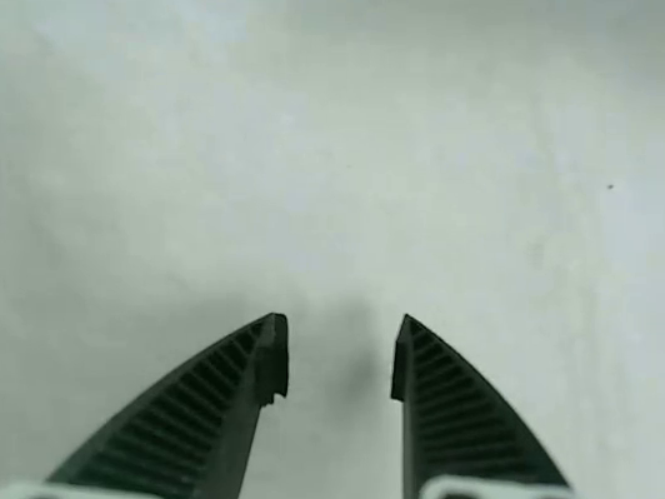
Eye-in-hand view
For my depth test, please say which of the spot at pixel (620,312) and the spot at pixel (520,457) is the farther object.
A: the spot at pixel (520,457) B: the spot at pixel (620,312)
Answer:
B
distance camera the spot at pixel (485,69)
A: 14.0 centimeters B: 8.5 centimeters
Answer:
A
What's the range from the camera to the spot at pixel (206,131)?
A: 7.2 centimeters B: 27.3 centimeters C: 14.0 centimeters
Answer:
C
